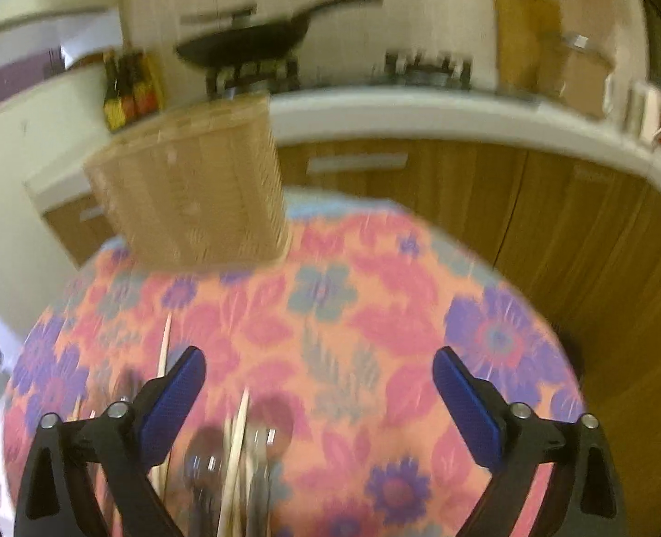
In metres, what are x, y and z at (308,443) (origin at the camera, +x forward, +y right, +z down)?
(0.153, -0.013, 0.109)

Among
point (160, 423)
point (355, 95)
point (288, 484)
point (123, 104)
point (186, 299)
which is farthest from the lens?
point (123, 104)

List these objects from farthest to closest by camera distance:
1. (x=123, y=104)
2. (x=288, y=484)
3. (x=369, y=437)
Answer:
(x=123, y=104) > (x=369, y=437) > (x=288, y=484)

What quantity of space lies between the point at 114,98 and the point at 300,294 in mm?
814

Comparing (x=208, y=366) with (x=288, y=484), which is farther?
(x=208, y=366)

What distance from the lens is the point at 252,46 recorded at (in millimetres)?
410

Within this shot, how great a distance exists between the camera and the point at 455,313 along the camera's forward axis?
0.21 m

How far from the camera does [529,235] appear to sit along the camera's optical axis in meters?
0.48

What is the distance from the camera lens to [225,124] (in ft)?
0.53

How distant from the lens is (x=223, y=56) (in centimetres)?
42.2

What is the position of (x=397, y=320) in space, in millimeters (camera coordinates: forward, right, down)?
(215, 53, 41)

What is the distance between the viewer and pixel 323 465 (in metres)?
0.14

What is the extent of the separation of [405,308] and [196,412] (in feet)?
0.59

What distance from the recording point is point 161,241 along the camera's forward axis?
0.24 meters

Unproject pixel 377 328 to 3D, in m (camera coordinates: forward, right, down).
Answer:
(0.212, 0.036, 0.045)

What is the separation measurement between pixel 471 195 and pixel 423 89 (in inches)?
8.07

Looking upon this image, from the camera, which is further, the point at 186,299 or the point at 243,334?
the point at 186,299

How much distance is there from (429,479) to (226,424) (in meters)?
0.14

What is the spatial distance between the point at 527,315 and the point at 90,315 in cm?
44.3

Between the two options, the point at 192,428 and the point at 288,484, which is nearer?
the point at 288,484

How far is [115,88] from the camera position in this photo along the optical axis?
503 mm

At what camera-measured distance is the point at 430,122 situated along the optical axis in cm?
33.3

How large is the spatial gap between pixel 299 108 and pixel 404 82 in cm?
28.1
